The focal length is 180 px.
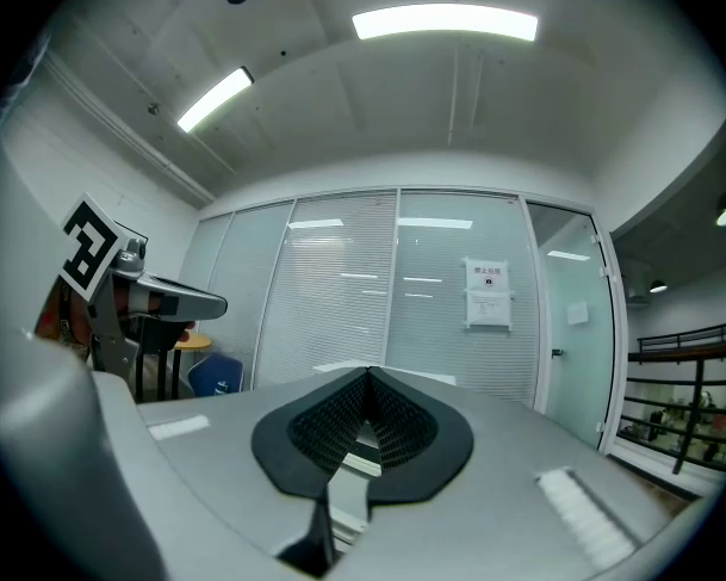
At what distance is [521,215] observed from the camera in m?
1.08

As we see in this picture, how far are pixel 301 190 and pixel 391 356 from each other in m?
1.85

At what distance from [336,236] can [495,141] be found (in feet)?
6.46

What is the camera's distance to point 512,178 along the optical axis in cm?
115.5

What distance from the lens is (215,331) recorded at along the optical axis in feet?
5.30

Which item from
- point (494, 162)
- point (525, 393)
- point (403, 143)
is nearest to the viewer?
point (525, 393)

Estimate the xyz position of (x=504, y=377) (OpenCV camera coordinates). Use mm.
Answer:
(896, 567, 903)

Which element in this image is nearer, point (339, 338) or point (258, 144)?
point (339, 338)

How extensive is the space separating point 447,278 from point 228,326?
2028 millimetres

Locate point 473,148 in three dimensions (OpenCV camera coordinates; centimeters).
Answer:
(110.2, -141.8, 131.8)

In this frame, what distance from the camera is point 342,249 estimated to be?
1.43 metres

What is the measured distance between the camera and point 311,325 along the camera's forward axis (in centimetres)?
134.0

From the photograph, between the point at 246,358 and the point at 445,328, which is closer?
the point at 445,328

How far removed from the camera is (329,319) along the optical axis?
131.4 centimetres

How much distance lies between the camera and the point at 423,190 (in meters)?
1.36

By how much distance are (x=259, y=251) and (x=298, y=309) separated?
2.730 ft

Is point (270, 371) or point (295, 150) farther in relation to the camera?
point (295, 150)

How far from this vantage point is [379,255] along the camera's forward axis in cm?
133.2

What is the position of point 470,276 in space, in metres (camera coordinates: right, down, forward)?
(0.731, -0.093, 1.109)

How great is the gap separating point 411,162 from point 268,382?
234.3 centimetres

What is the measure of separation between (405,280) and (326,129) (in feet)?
7.63

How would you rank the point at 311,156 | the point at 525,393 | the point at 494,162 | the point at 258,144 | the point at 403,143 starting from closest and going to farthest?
the point at 525,393 < the point at 494,162 < the point at 403,143 < the point at 311,156 < the point at 258,144

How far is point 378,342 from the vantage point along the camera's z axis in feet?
3.86
